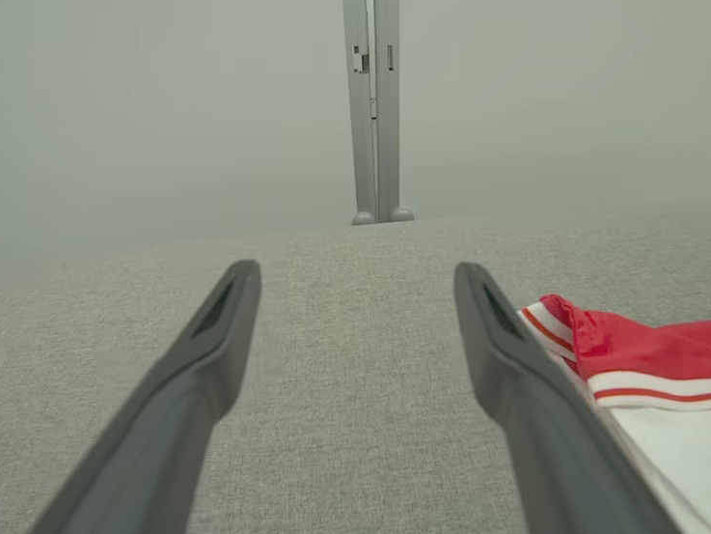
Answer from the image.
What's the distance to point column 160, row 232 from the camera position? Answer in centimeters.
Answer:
77.7 centimeters, roughly.
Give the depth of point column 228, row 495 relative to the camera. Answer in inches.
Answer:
8.7 inches.
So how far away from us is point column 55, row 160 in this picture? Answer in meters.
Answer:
Approximately 0.700 meters.
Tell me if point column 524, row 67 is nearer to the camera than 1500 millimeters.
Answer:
Yes.
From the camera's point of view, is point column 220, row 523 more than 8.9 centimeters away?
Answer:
Yes.
